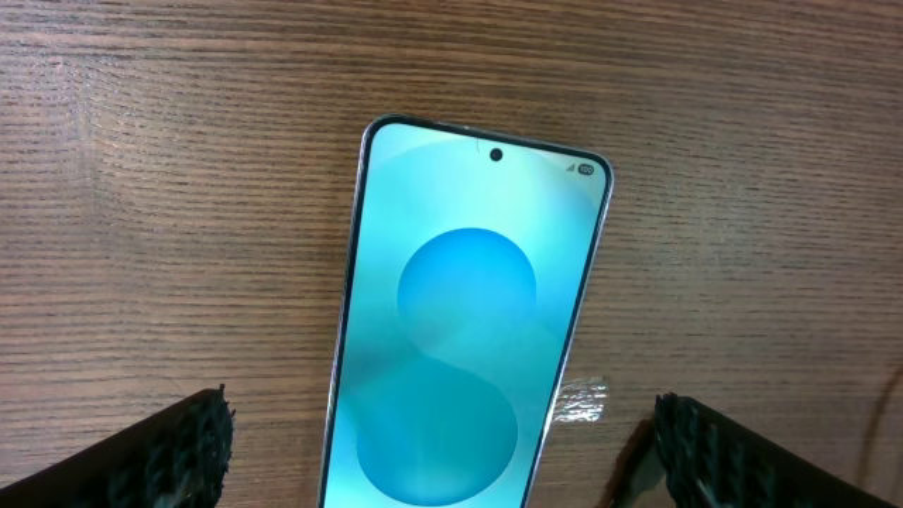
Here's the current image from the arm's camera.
Under 3 centimeters from my fingertips to the slim blue-screened smartphone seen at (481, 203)? Return JSON.
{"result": false}
